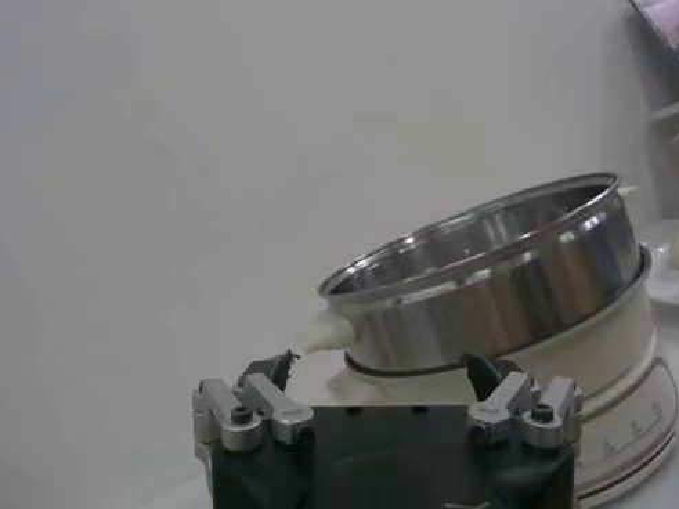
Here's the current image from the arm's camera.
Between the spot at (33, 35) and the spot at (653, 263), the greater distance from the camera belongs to the spot at (653, 263).
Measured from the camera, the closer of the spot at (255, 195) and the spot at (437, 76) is the spot at (255, 195).
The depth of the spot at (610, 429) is 32.3 centimetres.
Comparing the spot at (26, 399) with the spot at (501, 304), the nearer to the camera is the spot at (501, 304).
